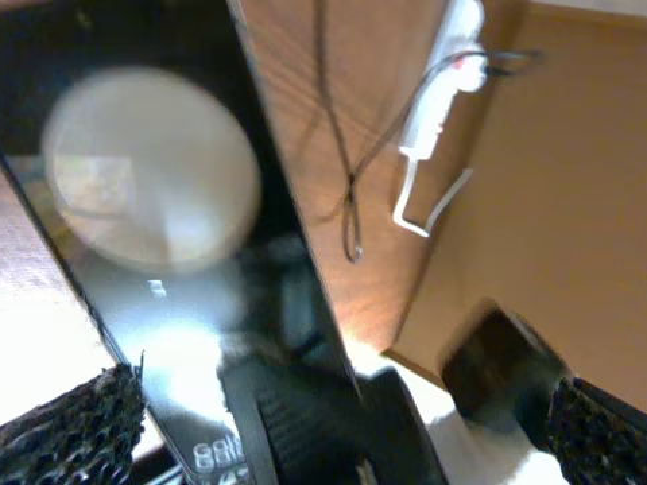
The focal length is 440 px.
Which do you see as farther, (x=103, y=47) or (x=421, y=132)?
(x=421, y=132)

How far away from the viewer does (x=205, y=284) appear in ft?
0.44

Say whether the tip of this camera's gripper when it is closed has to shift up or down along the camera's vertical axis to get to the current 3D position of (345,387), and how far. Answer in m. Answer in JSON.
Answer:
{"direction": "down", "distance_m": 0.020}

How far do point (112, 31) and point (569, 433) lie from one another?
14.0 centimetres

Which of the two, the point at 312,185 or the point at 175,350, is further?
the point at 312,185

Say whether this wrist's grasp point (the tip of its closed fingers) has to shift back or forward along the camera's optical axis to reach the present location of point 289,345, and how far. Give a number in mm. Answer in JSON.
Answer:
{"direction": "forward", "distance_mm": 54}

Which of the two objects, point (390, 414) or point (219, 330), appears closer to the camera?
point (219, 330)

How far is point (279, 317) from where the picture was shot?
5.66 inches

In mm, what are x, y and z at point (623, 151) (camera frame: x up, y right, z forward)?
(173, 569, 787)

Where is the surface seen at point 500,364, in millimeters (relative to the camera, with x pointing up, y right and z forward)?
(-50, 73, 174)

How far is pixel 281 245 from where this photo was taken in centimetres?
13.5

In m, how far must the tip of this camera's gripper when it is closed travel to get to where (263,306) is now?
0.05

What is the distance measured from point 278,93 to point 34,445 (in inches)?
11.88

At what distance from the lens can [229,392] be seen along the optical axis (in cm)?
15.0

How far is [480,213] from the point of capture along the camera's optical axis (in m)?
0.91

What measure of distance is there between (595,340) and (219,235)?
89.1cm

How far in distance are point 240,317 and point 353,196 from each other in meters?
0.38

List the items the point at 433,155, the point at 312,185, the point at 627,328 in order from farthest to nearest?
the point at 627,328
the point at 433,155
the point at 312,185

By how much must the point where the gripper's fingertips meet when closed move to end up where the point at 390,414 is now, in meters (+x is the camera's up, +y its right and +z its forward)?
(-0.035, 0.021, 0.079)

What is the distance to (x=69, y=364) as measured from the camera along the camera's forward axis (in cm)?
26.9

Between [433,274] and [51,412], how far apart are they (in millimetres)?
935

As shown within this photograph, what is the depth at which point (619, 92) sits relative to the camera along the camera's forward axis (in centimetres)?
79.5

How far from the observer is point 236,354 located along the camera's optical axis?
147mm

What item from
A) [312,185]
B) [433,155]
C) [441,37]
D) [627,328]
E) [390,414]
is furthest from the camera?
[627,328]

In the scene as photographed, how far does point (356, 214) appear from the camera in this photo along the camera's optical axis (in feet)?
1.76

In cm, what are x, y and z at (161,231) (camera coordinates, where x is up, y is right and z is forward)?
(0.3, -4.6, 12.7)
